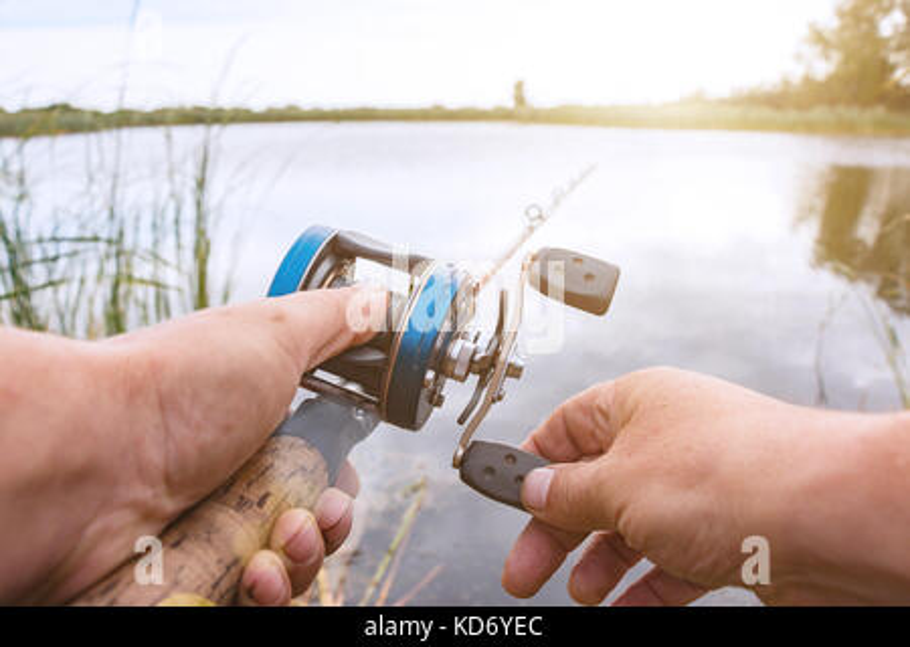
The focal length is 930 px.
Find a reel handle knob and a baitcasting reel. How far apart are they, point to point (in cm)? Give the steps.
Reel handle knob: pixel (498, 470), depth ~ 35.1 cm
Baitcasting reel: pixel (439, 340), depth ~ 33.2 cm
Offset in the image plane ~ 5.4 cm
Depth offset = 35.1 - 33.2 = 1.9 cm
Total distance = sqrt(offset in the image plane**2 + depth offset**2) = sqrt(5.4**2 + 1.9**2) = 5.7 cm
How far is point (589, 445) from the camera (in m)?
0.39
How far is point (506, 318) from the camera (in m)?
0.35
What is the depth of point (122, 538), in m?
0.28
